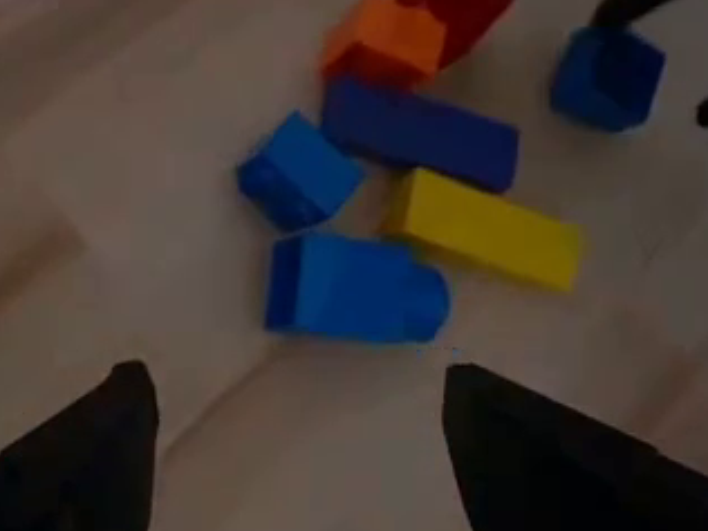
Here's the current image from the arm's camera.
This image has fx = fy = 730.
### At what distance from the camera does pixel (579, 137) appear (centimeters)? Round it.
32 cm

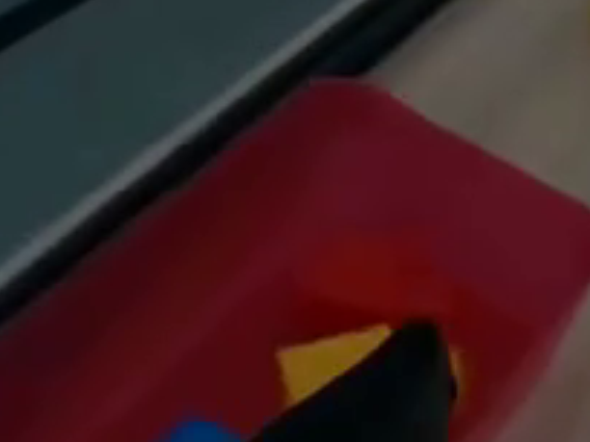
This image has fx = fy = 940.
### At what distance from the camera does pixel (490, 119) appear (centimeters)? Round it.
43 cm

